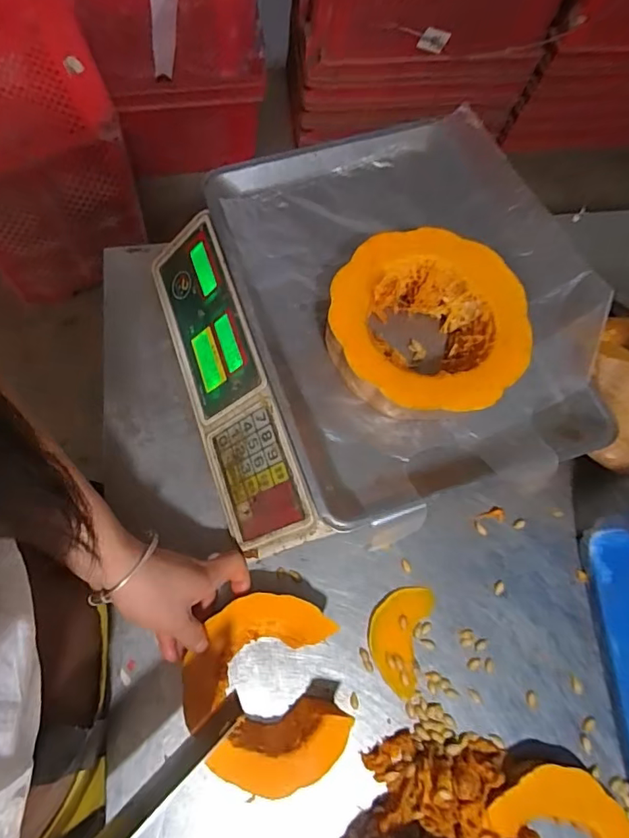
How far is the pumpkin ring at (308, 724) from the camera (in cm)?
41.3
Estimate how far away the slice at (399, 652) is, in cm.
44.1
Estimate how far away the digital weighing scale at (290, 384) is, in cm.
45.5
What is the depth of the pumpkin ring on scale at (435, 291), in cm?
39.6
